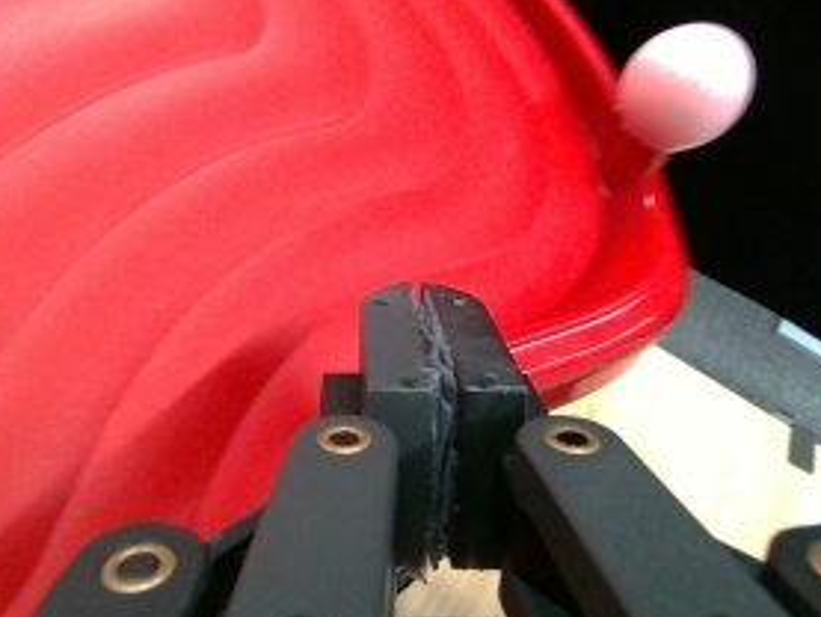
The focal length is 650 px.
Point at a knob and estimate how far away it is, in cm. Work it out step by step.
Position in the image: (686, 87)
Endpoints: (643, 44), (729, 130)
Size in the image = sqrt((729 - 643)^2 + (130 - 44)^2) = 122 px
True size: about 3.1 cm
Distance from the camera = focal length * true size / size in the image = 650 * 3.1 / 122 = 16.5 cm
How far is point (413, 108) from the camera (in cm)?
15.2
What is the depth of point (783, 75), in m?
1.120
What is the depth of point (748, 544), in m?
0.487
